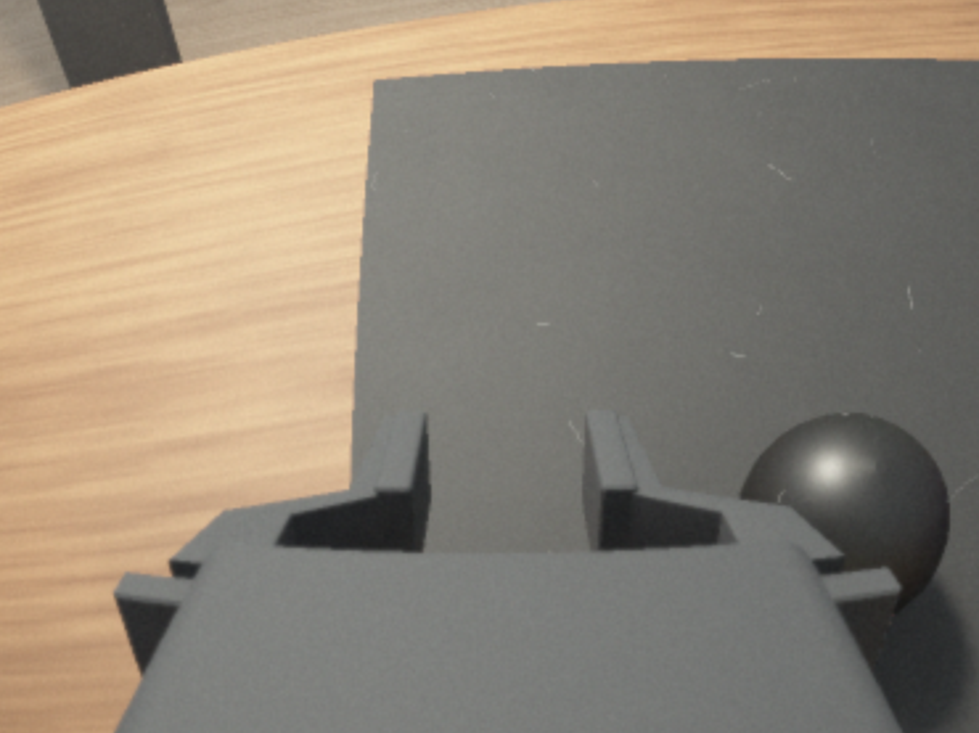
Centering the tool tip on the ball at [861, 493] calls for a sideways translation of 7.9 centimeters right.
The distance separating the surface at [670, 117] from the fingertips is 23.9 centimeters.
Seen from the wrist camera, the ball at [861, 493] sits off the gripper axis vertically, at 1.4 centimeters down.
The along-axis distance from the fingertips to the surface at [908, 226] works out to 15.5 centimeters.
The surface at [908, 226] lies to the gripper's right.
